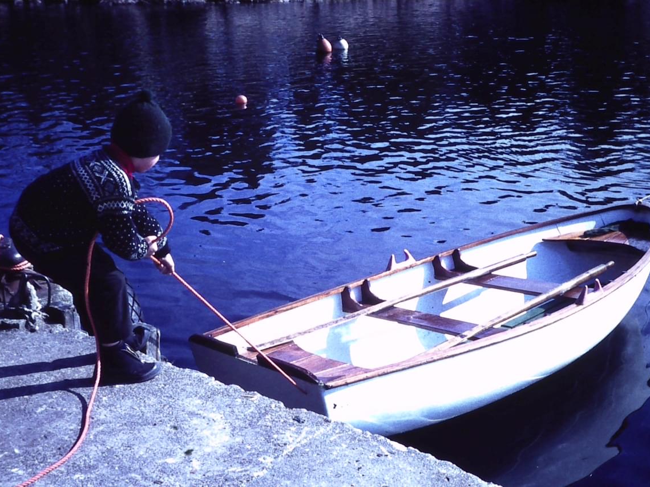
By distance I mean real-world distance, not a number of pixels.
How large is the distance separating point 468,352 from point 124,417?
10.9 ft

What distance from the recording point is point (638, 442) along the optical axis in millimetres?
8106

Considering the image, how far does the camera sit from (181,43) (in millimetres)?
41059

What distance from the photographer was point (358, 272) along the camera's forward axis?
12.2 metres

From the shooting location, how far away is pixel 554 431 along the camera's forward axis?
8.33 meters

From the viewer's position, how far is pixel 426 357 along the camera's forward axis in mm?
7099

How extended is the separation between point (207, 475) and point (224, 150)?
15686mm

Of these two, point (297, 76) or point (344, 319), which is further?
point (297, 76)

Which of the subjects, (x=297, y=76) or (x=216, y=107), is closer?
(x=216, y=107)

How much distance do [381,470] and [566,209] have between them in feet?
36.3

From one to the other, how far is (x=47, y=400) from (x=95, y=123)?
18.6m

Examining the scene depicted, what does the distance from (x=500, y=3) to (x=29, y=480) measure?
65575mm

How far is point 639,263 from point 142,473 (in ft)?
22.6

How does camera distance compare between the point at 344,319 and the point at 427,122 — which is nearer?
the point at 344,319

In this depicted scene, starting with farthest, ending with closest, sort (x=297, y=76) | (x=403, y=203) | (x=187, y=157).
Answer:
(x=297, y=76)
(x=187, y=157)
(x=403, y=203)

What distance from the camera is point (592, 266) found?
11.0 metres

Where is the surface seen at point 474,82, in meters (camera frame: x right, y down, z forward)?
(5.41, -5.81, 28.54)

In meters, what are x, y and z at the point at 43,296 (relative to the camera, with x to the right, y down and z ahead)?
(-2.68, 0.51, 7.45)

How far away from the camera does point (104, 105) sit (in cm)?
2552

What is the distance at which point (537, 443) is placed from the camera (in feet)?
26.7

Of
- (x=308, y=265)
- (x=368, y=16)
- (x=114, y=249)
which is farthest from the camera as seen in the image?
(x=368, y=16)

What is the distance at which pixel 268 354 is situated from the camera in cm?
733

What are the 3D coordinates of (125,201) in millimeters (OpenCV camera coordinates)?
(-1318, -281, 5190)
